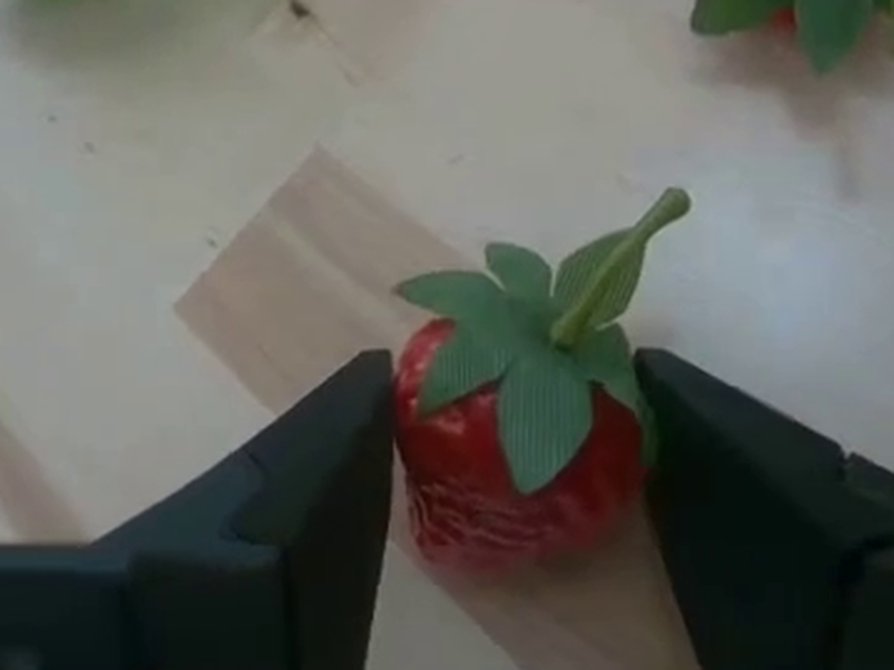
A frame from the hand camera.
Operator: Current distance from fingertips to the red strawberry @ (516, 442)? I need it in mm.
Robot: Estimated at 17 mm.
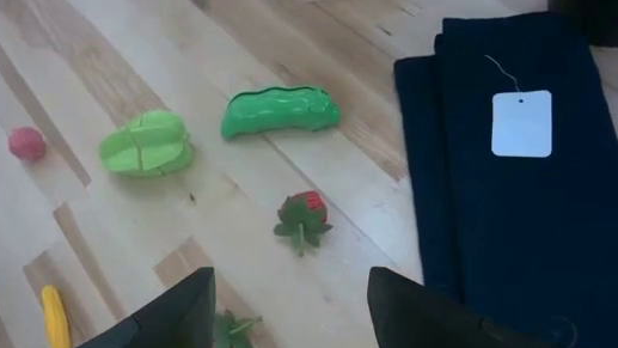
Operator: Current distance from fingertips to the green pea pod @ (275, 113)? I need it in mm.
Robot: Estimated at 208 mm.
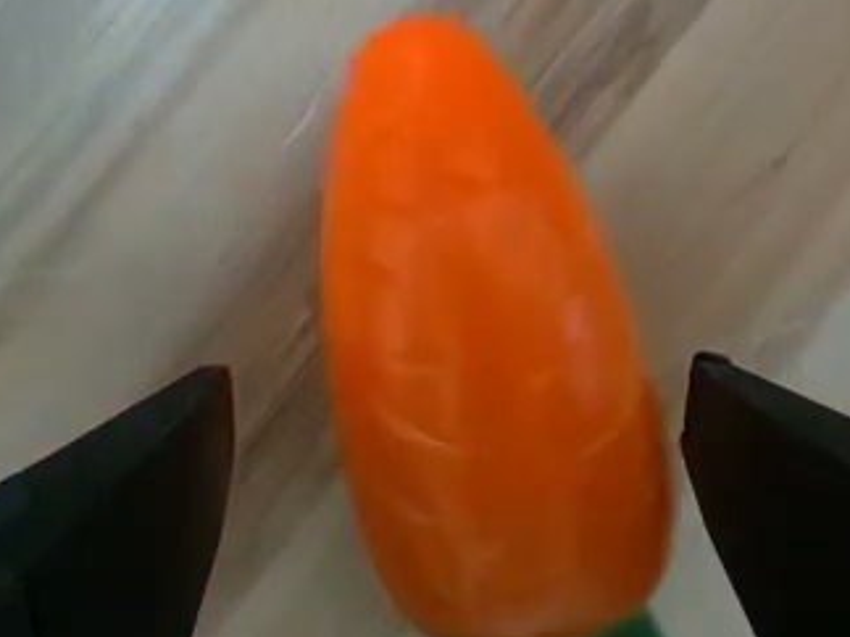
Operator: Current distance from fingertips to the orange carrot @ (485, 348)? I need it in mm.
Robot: Estimated at 20 mm.
